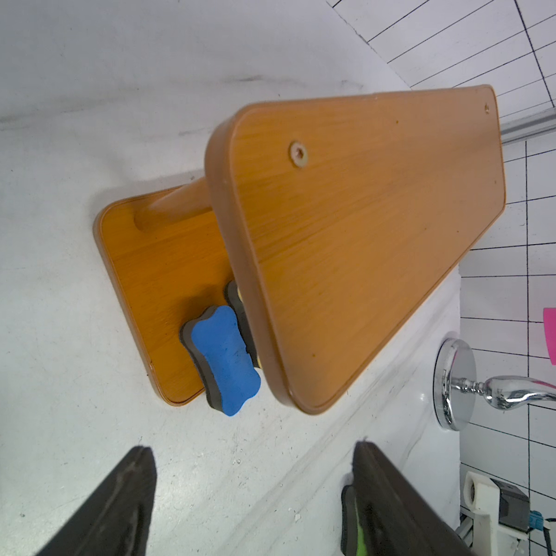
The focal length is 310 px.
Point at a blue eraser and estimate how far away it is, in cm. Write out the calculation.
Pixel: (212, 342)
Edge pixels: (202, 314), (242, 404)
Apparent size = √((242 − 202)² + (404 − 314)²) = 98 px
Actual size ≈ 6.9 cm
Depth = focal length × actual size / apparent size = 310 × 6.9 / 98 = 21.8 cm
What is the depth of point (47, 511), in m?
0.175
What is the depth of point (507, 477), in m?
0.596
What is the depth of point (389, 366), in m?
0.429
